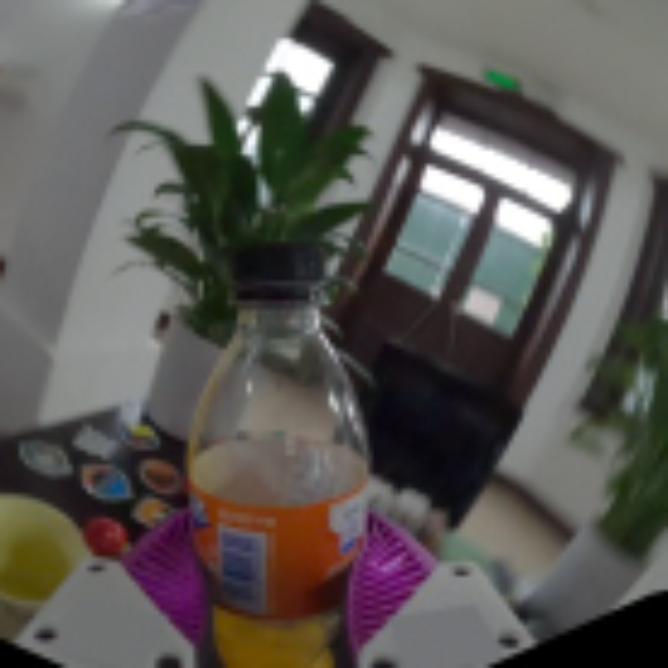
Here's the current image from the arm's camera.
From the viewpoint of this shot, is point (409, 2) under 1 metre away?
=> no
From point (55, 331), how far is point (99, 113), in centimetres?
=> ~68.4 centimetres
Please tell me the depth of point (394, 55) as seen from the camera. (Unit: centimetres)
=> Its depth is about 305.6 centimetres.
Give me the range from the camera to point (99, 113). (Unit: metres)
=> Somewhere near 1.000 metres.
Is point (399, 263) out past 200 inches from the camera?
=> no
